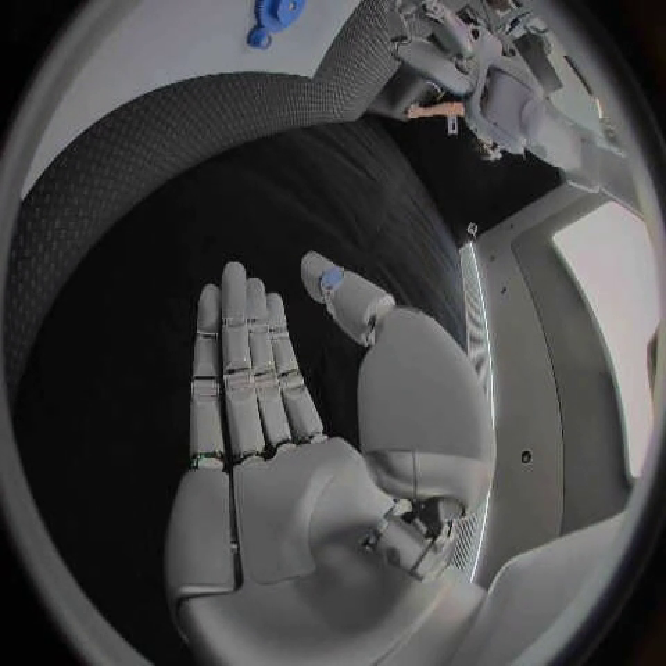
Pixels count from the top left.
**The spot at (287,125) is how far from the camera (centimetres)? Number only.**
27.9

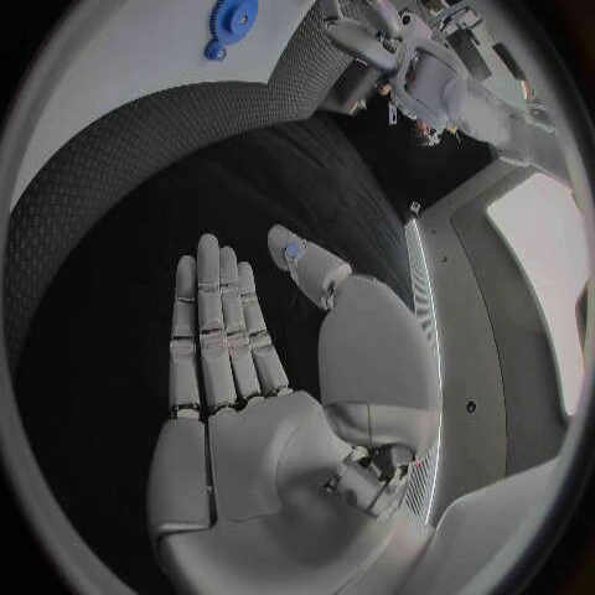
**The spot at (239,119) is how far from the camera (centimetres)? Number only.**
25.0

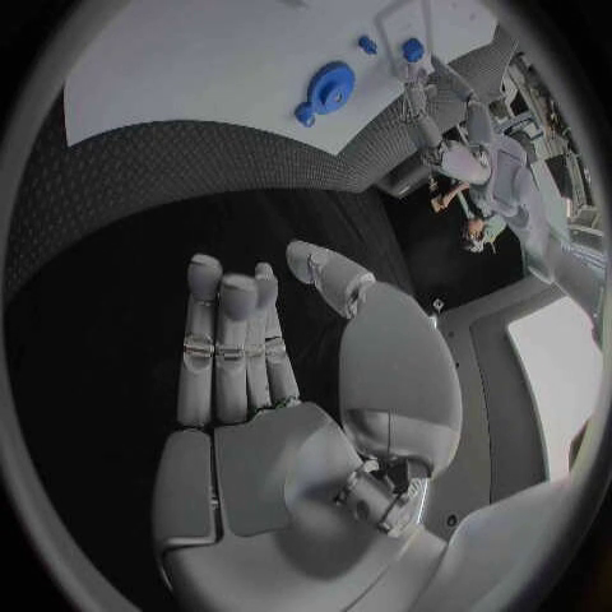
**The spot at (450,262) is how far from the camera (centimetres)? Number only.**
259.2

